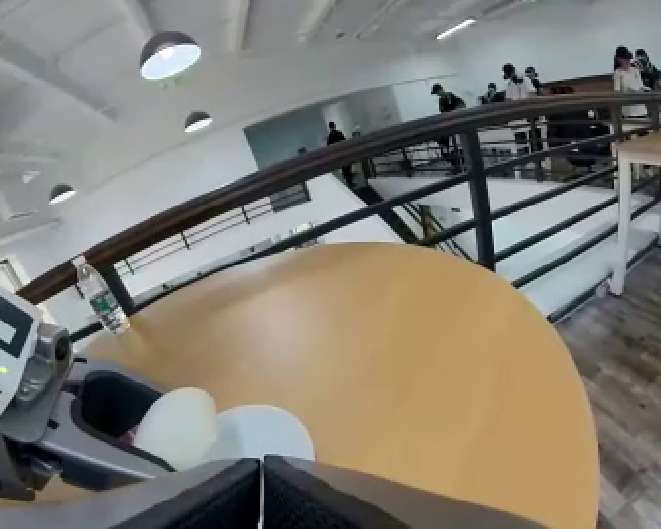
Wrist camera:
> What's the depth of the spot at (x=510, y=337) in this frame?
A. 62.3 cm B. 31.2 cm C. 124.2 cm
B.
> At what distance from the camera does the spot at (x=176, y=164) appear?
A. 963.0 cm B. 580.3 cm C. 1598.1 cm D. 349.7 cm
B.
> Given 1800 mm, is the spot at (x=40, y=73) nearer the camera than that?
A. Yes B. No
B.
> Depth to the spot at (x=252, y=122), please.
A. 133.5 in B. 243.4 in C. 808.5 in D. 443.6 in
B.
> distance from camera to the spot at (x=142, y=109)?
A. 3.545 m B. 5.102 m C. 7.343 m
B.
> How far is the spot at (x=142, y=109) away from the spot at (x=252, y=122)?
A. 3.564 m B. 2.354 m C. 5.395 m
B.
